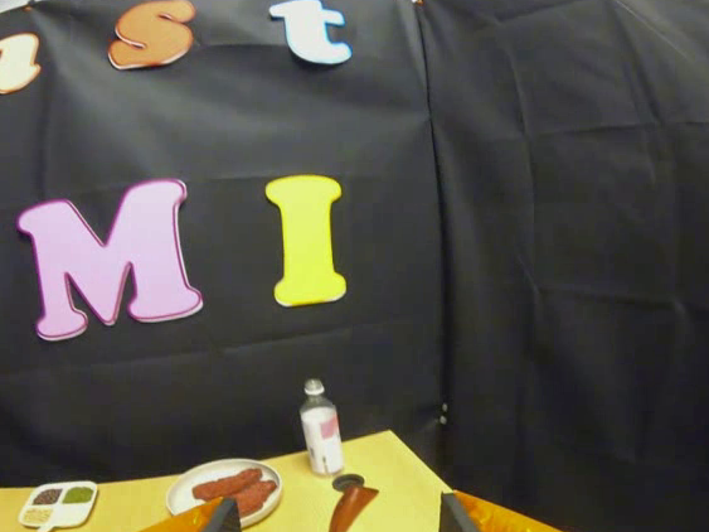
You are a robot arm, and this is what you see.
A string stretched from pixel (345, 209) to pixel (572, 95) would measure 0.583 m.
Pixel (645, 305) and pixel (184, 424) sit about 0.952 m from each other.
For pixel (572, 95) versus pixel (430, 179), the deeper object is pixel (430, 179).
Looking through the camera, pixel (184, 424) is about 0.737 m away.
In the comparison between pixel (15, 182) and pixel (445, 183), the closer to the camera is pixel (15, 182).
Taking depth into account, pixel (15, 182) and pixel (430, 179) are 0.964 m apart.
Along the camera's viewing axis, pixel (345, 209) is 0.895 m out.
